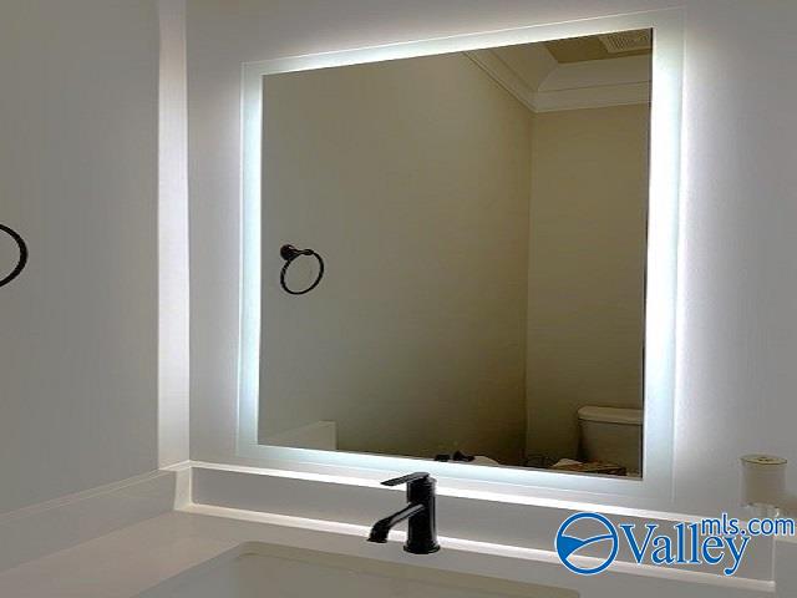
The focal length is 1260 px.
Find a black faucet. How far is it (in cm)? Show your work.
Location: (412, 515)
Edge pixels: (406, 551), (420, 471)
Size in pixels = √((420 − 406)² + (551 − 471)²) = 81 px
True size ≈ 15.0 cm
Distance = focal length × true size ÷ size in pixels = 1260 × 15.0 ÷ 81 = 233.3 cm
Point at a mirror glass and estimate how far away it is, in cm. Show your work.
Location: (460, 254)
Edge pixels: (407, 456), (516, 45)
Size in pixels = √((516 − 407)² + (456 − 45)²) = 425 px
True size ≈ 83.9 cm
Distance = focal length × true size ÷ size in pixels = 1260 × 83.9 ÷ 425 = 248.7 cm
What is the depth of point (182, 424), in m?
2.721
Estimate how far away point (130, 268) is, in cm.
255.7
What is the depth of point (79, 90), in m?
2.416
